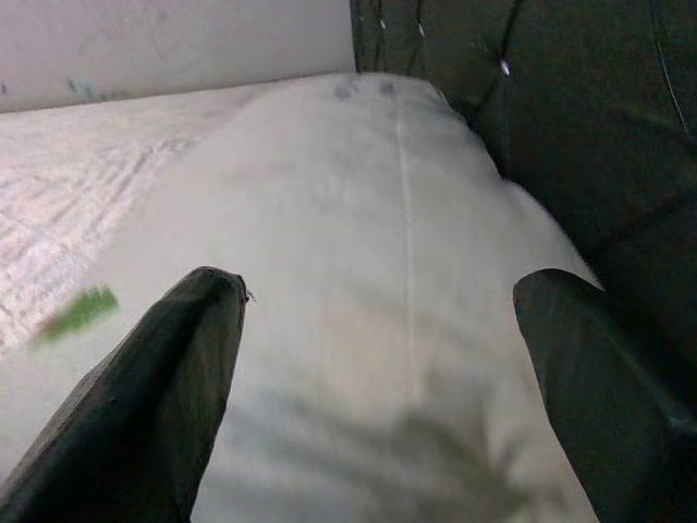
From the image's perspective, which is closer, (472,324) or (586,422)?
(586,422)

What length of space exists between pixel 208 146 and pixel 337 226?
0.14 m

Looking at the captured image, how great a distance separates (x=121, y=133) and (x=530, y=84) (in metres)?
0.89

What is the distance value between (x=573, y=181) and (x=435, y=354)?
0.23m

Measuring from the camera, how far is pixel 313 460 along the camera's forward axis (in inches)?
6.43

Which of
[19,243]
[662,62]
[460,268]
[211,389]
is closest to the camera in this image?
[211,389]

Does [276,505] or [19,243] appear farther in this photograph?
[19,243]

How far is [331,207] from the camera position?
0.24 metres

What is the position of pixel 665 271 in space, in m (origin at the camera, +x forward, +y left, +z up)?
(0.261, -0.184, -0.009)

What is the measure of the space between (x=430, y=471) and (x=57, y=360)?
6.68 inches

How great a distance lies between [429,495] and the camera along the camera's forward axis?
0.537 feet

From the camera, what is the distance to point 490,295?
0.18 meters

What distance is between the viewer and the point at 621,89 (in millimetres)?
274

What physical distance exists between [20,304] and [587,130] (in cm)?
54.7

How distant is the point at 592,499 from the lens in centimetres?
7.5

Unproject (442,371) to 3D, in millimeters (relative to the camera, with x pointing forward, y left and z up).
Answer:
(163, -34, -41)

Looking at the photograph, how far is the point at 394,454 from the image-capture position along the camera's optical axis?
16.0 centimetres

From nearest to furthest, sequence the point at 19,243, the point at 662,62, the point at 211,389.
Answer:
the point at 211,389, the point at 662,62, the point at 19,243

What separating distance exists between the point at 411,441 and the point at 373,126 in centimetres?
22.3

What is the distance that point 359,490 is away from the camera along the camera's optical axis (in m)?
0.16

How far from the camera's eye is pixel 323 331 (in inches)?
7.07

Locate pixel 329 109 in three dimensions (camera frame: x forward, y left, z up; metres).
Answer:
(0.364, 0.017, 0.120)

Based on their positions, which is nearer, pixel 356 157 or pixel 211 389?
pixel 211 389
